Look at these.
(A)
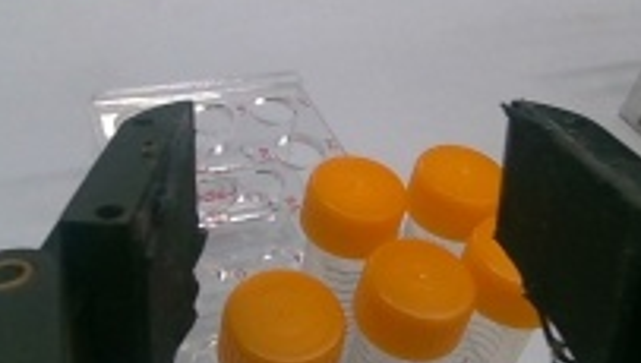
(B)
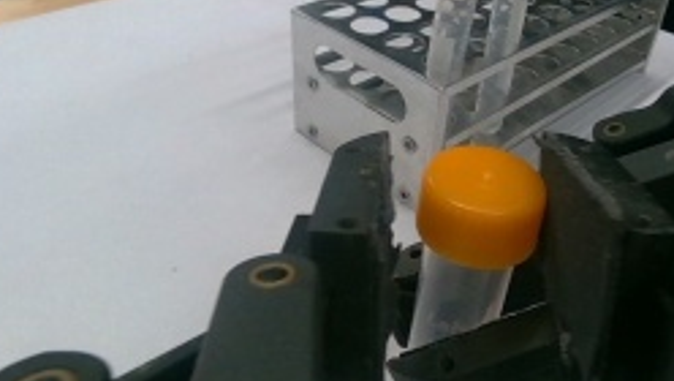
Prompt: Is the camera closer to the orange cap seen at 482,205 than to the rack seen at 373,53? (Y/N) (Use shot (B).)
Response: Y.

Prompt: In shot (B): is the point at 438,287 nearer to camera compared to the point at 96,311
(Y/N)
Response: Y.

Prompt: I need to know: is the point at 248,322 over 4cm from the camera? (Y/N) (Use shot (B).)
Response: Y.

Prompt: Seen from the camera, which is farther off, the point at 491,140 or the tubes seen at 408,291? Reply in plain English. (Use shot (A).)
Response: Looks like the point at 491,140.

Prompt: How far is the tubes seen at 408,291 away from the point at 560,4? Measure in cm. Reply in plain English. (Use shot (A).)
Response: Straight line: 44.8cm.

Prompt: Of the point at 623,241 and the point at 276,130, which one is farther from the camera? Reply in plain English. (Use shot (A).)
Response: The point at 276,130, by depth.

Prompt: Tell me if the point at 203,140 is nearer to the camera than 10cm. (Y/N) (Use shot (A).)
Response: N.

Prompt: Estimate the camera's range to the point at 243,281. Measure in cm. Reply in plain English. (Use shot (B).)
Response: Looks like 7.2cm.

